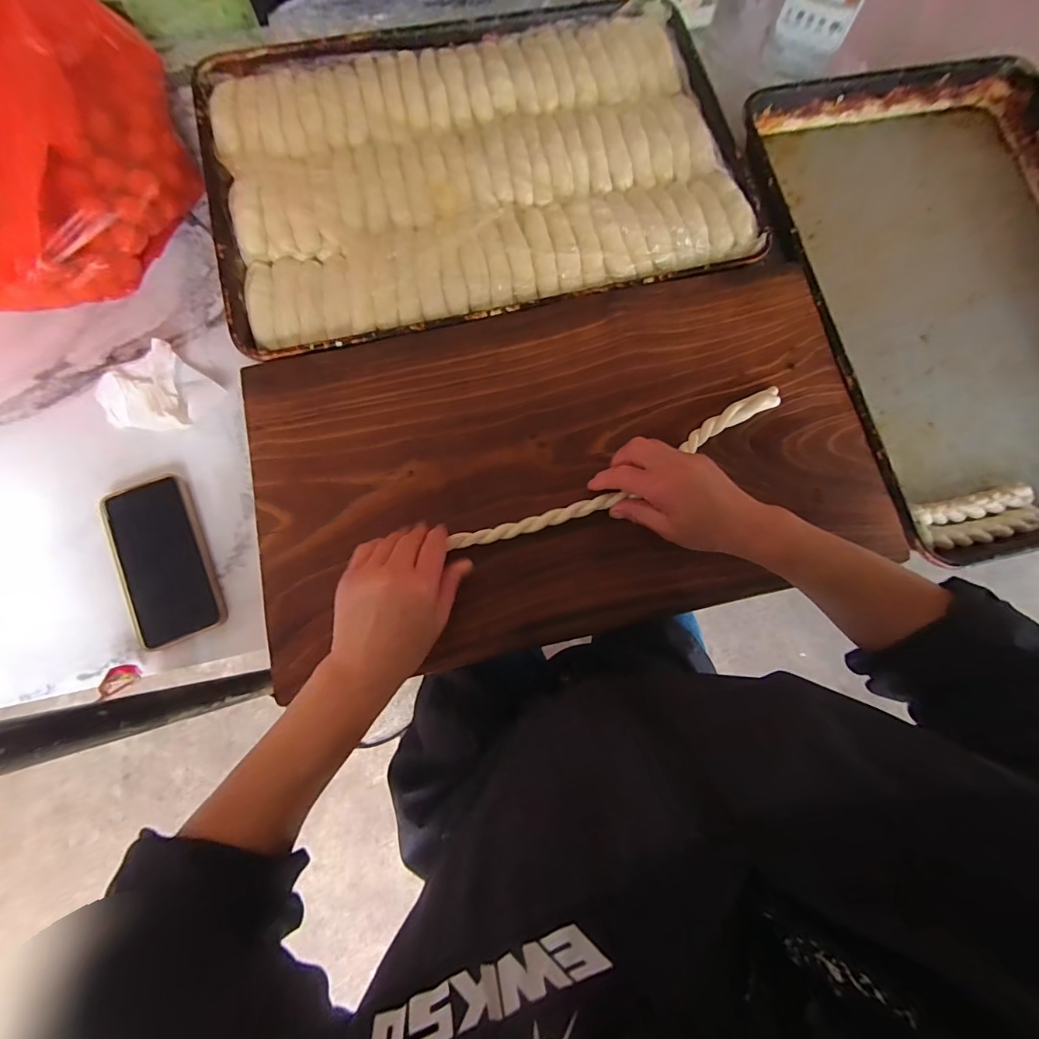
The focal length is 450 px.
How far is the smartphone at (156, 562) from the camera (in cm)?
44.0
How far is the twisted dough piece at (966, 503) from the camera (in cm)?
48.3
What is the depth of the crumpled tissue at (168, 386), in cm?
46.8
